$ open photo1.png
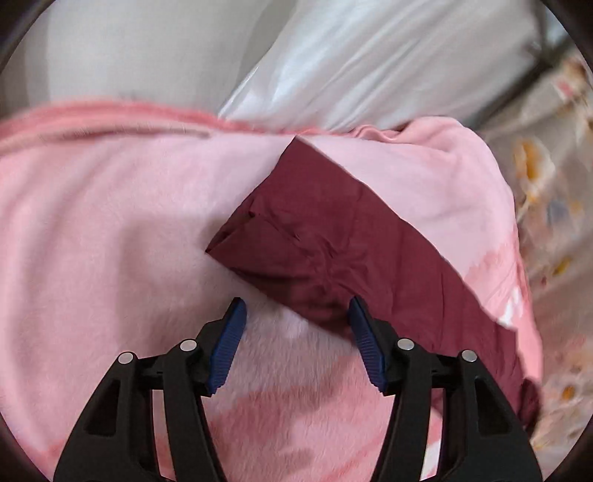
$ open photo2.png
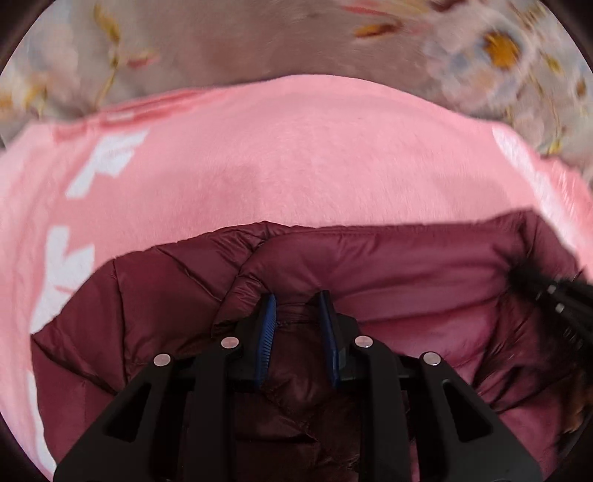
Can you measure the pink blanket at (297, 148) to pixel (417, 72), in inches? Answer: Estimated: 8.5 in.
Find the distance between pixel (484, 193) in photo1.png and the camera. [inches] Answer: That's 10.9 in.
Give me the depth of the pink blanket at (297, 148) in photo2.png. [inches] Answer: It's 6.3 in away.
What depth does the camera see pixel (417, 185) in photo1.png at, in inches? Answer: Roughly 9.6 in from the viewpoint.
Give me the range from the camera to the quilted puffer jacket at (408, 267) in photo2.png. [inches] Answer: It's 4.5 in away.
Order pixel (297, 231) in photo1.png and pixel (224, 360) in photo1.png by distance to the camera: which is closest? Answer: pixel (224, 360) in photo1.png
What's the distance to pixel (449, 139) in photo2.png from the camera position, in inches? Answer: Its depth is about 7.2 in.
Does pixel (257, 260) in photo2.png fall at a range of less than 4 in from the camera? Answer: No
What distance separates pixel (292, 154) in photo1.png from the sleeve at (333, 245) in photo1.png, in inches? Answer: 2.9 in or so.
